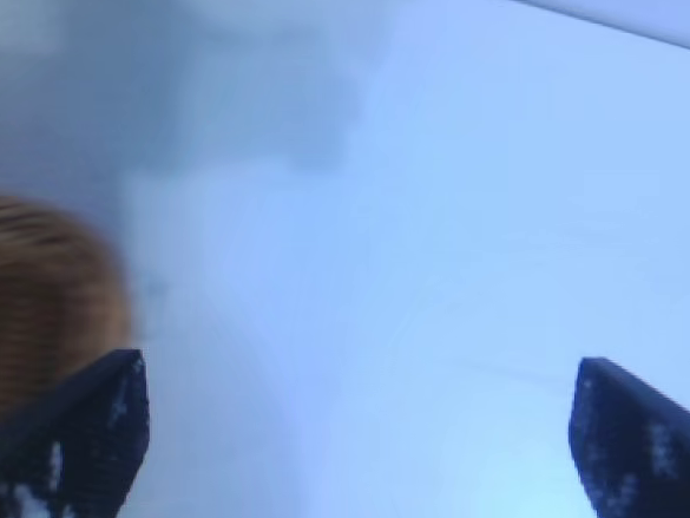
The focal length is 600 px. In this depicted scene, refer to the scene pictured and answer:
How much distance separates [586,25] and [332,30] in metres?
0.115

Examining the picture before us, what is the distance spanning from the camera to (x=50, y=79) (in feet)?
0.881

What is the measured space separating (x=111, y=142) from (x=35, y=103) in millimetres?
36

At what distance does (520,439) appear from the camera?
0.881 ft

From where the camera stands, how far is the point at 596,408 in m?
0.111

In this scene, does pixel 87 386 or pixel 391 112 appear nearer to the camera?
pixel 87 386

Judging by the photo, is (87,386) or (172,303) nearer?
(87,386)

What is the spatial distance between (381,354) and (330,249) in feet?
0.170

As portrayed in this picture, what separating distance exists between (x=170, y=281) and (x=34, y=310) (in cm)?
5.9

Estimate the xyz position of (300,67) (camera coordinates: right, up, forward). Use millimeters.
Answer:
(-20, 87, 273)

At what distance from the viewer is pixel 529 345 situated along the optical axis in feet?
0.883

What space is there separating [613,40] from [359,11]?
0.117m

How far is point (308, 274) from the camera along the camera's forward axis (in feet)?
0.889

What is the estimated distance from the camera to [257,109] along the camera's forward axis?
0.894 feet

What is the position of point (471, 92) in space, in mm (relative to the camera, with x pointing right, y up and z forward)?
(57, 76, 272)

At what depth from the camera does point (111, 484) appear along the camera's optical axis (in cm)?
10.8

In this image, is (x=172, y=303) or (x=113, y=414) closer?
(x=113, y=414)

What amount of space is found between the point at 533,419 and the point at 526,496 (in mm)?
33

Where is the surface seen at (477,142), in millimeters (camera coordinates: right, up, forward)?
(60, 53, 271)

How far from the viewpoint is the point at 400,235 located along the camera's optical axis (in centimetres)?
27.1

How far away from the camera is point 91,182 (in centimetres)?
27.0
